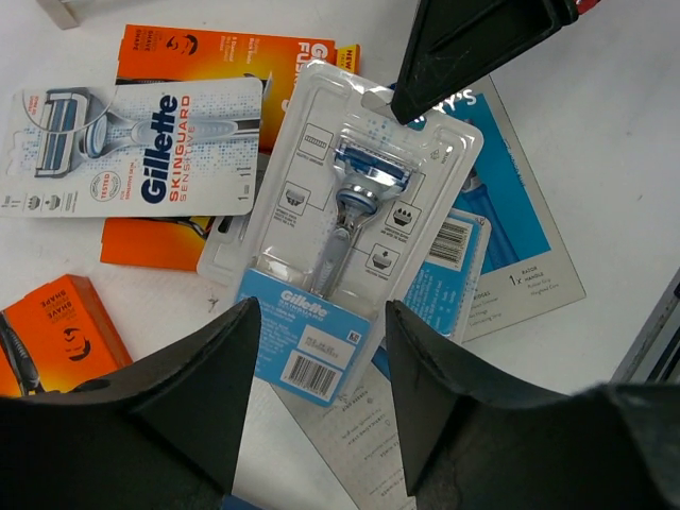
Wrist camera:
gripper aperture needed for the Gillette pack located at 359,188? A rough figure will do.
about 10 centimeters
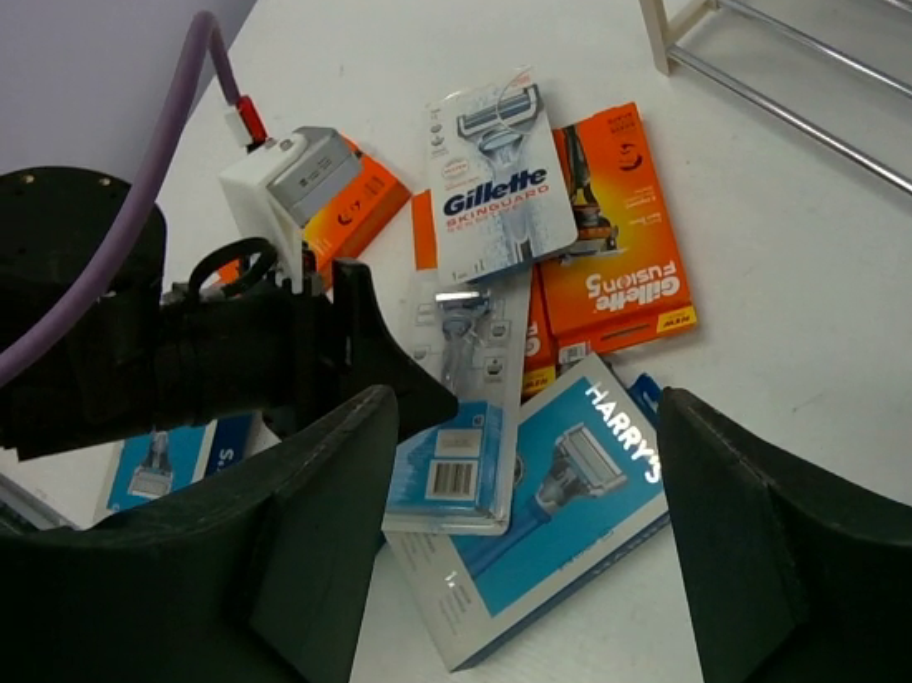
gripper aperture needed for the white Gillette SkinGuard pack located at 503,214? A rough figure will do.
about 10 centimeters
